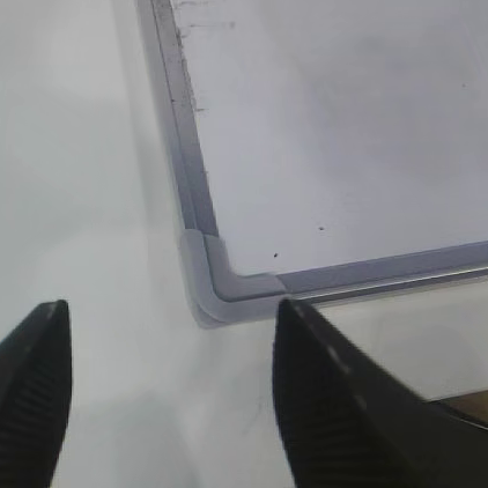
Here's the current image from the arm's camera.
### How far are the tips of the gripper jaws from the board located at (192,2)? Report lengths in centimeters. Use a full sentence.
The Euclidean distance from the gripper fingertips to the board located at (192,2) is 25.0 cm.

